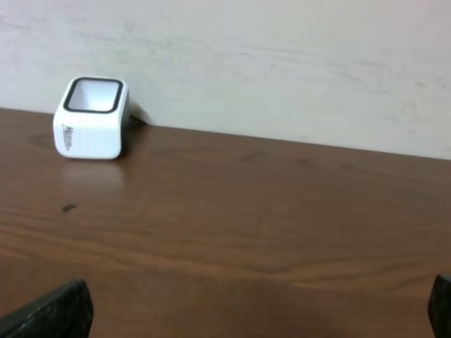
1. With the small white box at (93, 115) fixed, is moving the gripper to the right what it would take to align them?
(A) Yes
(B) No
(B)
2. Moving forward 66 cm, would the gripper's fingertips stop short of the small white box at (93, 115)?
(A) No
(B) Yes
(A)
